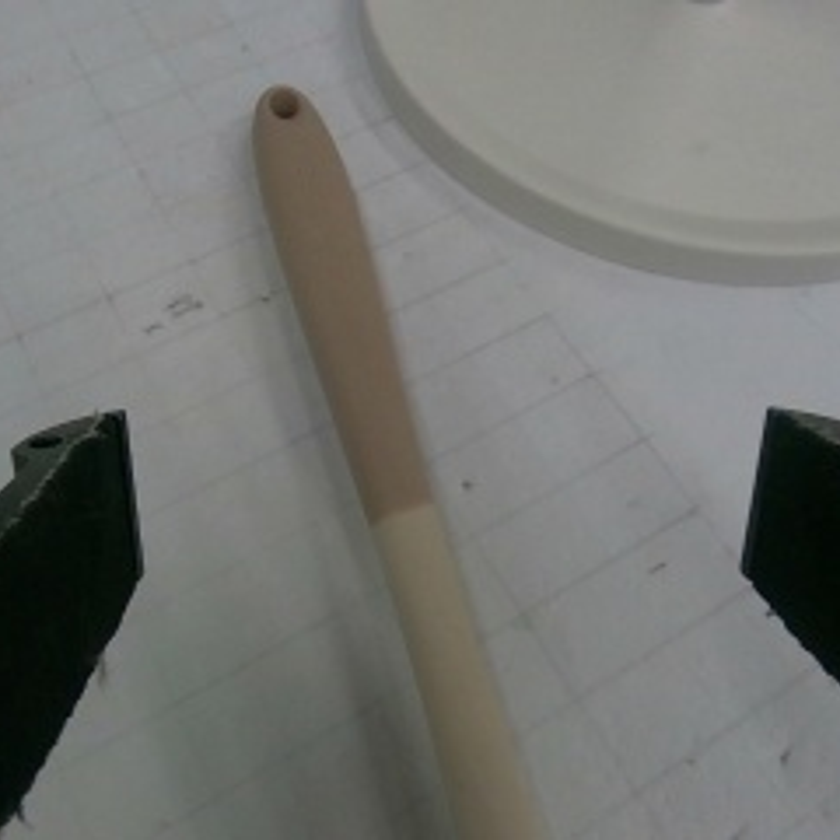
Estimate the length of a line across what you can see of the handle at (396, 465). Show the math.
Actual span ≈ 1.6 cm
Opposite edges: (355, 478), (425, 457)
Span in pixels = sqrt((425 - 355)^2 + (478 - 457)^2) = 73 px
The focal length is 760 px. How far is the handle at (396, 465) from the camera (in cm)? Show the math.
Distance from the camera = focal length * actual span / span in pixels = 760 * 1.6 / 73 = 16.7 cm
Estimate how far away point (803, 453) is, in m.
0.090
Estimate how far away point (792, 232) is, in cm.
19.3
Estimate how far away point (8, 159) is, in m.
0.209
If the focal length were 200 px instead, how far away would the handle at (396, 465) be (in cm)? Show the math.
Distance from the camera = focal length * actual span / span in pixels = 200 * 1.6 / 73 = 4.4 cm
